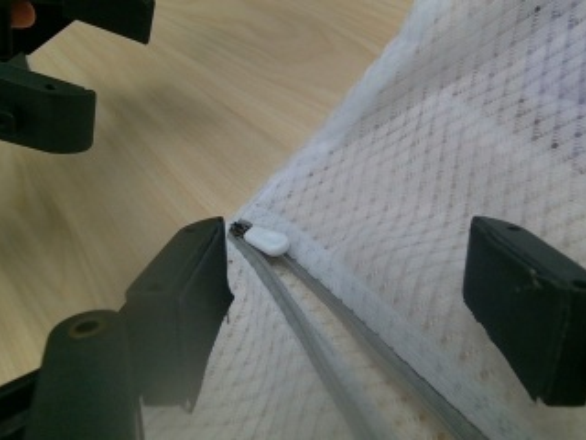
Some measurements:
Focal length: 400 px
Is the surface at <4, 178> or is the surface at <401, 191> the farther one from the camera?
surface at <4, 178>

I'm wondering how far the surface at <389, 77> is from the surface at <63, 264>. I need it in meters. Just the number.
0.180

Please estimate how far the surface at <401, 191> lies from the surface at <4, 178>. I need it in meters. Just the number.
0.253

Is the surface at <414, 147> or the surface at <63, 264> the nearer one?
surface at <414, 147>

